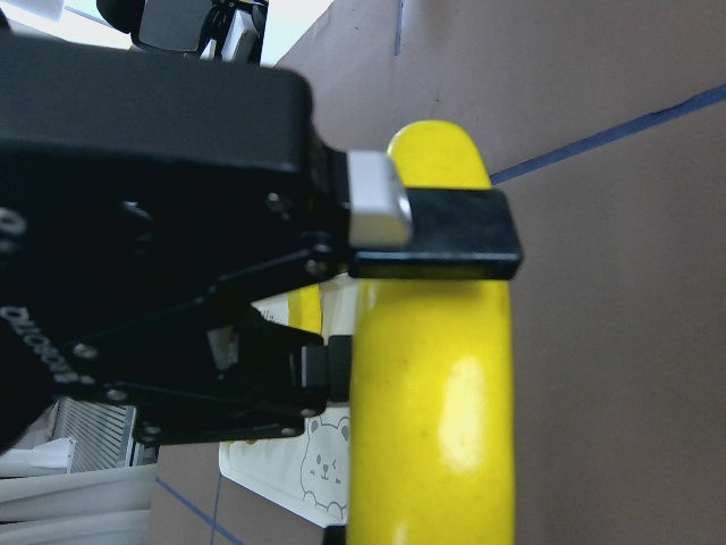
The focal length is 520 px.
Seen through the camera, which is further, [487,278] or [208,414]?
[208,414]

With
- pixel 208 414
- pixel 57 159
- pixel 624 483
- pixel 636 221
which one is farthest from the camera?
pixel 636 221

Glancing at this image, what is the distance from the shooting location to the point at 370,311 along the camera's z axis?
146 millimetres

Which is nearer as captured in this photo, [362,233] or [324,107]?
[362,233]

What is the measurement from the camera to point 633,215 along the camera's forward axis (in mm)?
331

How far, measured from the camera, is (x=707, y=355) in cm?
28.1

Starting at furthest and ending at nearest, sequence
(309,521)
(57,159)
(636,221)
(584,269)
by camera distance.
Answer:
(309,521), (584,269), (636,221), (57,159)

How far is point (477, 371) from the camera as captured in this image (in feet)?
0.43

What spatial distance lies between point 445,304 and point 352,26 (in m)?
0.69

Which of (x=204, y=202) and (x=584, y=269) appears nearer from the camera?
(x=204, y=202)

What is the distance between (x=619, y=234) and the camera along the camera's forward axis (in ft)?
1.10

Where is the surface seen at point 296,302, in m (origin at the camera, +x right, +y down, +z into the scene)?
(-0.081, 0.038, 0.628)

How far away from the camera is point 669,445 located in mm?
288

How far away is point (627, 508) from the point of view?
300 millimetres

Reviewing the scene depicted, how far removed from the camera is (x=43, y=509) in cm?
145.3

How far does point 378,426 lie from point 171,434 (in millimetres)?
89

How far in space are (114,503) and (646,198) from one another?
5.505 feet

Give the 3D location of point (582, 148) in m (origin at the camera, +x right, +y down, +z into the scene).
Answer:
(0.155, -0.087, 0.373)

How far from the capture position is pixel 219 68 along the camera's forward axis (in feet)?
0.33

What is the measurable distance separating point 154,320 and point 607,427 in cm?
28.7

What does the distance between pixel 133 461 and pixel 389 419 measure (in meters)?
1.76

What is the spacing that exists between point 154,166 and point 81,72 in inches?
0.88

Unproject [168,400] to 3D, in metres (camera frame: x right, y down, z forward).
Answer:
(-0.061, 0.040, 0.164)
